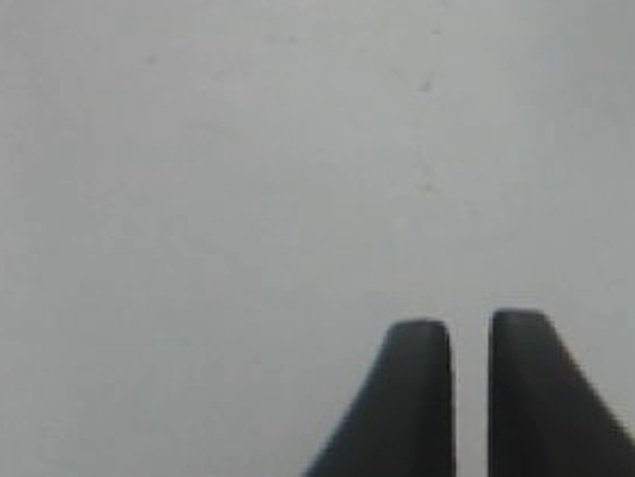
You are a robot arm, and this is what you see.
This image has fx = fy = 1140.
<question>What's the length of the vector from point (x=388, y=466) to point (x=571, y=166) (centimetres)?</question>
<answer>14.6</answer>
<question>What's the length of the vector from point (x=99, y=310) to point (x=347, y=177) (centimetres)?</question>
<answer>6.8</answer>
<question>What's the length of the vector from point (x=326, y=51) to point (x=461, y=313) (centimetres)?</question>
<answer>6.3</answer>
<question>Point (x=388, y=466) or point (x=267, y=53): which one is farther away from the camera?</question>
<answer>point (x=267, y=53)</answer>
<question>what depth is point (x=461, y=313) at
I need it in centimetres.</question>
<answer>24.5</answer>
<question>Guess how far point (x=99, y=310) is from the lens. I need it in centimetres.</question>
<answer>26.9</answer>
